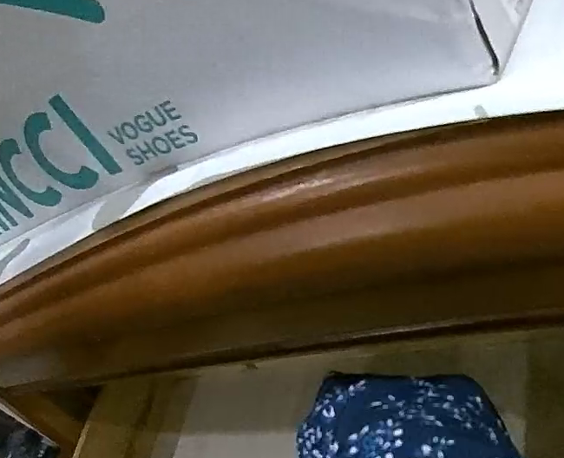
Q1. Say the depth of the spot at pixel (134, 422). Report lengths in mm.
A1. 410 mm, roughly.

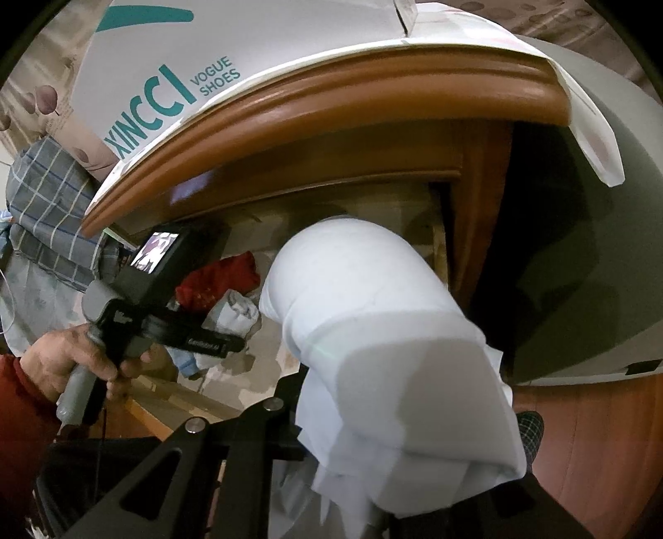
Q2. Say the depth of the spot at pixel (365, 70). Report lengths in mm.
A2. 65 mm, roughly.

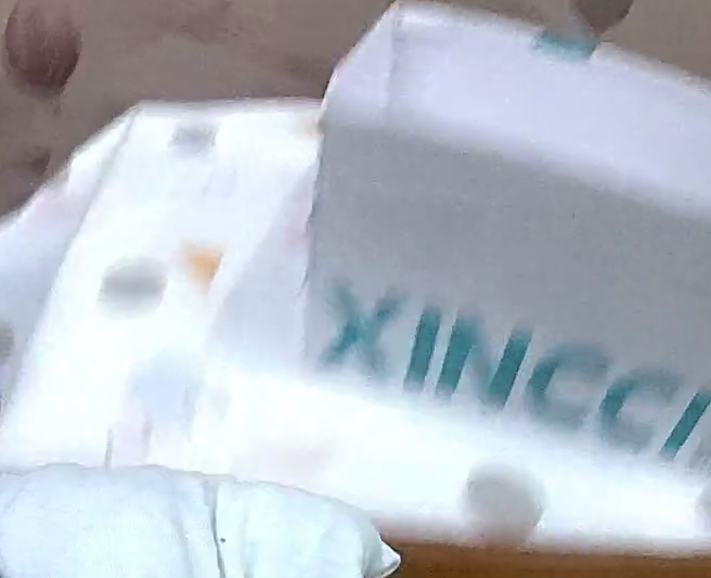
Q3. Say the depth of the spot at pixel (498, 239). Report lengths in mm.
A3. 225 mm, roughly.

